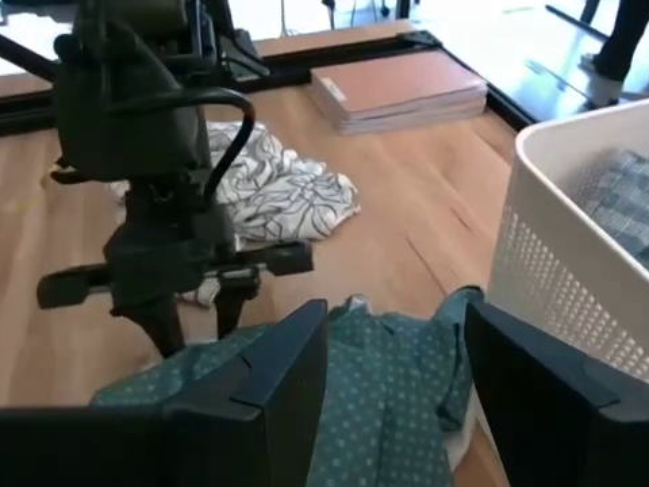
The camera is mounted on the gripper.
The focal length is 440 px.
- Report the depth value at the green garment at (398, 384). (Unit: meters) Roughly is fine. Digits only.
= 0.27
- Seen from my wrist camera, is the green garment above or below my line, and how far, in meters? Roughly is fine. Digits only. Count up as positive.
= -0.12
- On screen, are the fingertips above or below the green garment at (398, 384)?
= above
